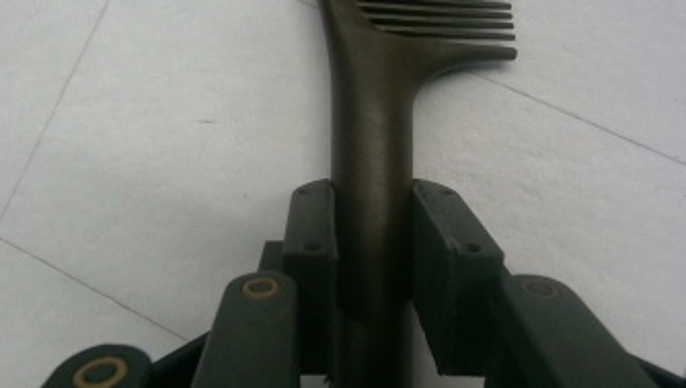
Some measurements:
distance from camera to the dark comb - 3 inches
